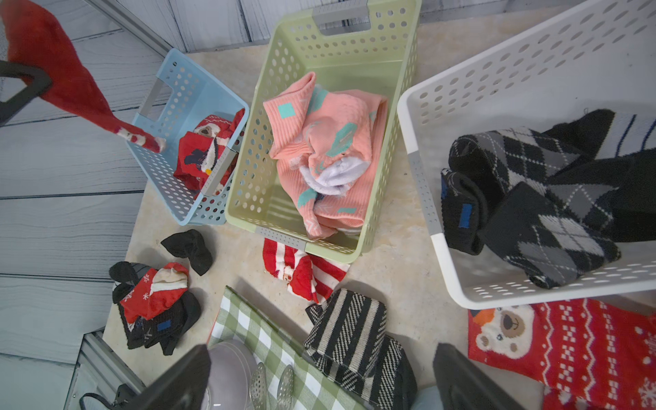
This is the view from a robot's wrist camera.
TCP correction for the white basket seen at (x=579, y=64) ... 26.8 cm right, 11.5 cm up
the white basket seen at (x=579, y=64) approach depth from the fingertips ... 22.5 cm
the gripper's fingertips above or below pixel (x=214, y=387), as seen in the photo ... above
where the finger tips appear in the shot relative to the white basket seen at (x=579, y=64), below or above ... below
